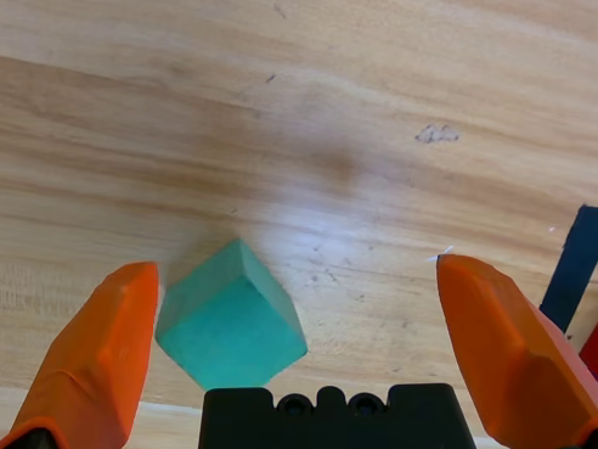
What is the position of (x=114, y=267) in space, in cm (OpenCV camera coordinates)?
(-7.7, 1.8, 19.5)

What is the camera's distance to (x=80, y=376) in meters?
0.096

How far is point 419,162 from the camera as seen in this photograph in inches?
7.99

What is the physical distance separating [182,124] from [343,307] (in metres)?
0.105

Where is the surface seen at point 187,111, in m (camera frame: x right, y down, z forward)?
(-0.042, -0.043, 0.182)

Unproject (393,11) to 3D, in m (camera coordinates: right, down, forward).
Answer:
(0.035, -0.079, 0.184)

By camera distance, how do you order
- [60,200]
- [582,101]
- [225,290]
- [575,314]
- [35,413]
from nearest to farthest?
[35,413] → [225,290] → [60,200] → [582,101] → [575,314]

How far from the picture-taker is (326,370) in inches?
8.90

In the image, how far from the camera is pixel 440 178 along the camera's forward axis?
0.677 ft

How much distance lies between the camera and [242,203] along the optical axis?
19.6cm

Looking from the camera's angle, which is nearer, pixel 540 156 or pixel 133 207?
pixel 133 207

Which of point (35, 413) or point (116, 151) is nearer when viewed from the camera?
point (35, 413)

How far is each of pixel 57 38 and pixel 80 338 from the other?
117mm

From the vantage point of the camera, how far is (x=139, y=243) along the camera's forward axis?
193mm

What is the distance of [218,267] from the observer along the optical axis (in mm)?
184

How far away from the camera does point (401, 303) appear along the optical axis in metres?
0.222

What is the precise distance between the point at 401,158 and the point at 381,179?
0.46 inches

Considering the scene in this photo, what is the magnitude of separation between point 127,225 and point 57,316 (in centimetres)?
5.2

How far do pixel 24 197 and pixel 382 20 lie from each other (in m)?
0.153

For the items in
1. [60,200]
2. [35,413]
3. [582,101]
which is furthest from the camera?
[582,101]

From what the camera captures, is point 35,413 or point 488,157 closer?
point 35,413

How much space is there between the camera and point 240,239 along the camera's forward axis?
0.198m

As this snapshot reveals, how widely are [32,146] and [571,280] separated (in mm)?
244
